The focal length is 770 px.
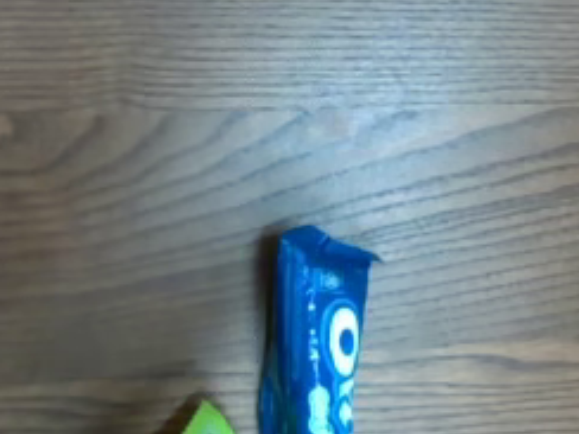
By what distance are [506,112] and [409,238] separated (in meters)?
0.08

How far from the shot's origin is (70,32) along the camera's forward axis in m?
0.36

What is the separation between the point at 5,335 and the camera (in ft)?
1.18

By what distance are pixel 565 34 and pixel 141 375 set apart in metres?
0.27

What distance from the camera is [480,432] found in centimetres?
38.5

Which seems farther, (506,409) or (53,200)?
(506,409)

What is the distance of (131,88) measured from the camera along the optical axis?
1.188 feet

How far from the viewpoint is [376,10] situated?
0.37 metres

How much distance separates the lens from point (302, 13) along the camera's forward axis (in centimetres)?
37.0

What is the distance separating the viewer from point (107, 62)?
361 mm

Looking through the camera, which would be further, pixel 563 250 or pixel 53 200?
pixel 563 250

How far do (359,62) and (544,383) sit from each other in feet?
0.62

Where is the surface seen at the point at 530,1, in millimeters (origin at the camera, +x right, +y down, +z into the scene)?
(123, -109, 381)

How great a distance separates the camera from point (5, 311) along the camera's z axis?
359mm

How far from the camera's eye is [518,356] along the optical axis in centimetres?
38.6

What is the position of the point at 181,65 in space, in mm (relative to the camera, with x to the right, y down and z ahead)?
(-48, -70, 364)

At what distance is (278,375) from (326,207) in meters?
0.08

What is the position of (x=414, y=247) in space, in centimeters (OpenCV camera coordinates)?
(6.3, 1.5, 37.9)

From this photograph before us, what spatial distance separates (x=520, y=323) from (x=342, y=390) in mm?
116

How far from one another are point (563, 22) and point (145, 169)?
0.724 ft

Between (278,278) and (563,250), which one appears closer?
(278,278)
